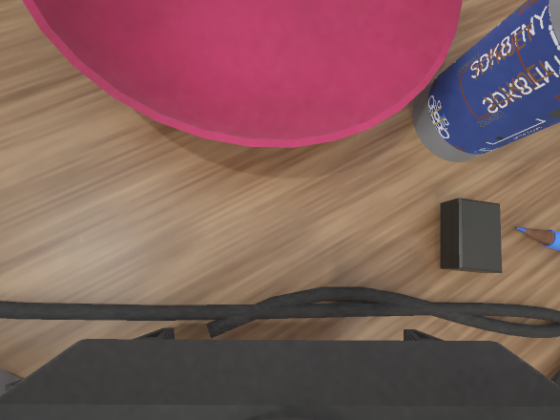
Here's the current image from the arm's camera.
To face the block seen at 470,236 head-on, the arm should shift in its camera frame up.
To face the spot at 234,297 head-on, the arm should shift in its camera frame up.
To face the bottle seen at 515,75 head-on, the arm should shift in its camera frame up.
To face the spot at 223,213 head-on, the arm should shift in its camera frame up.
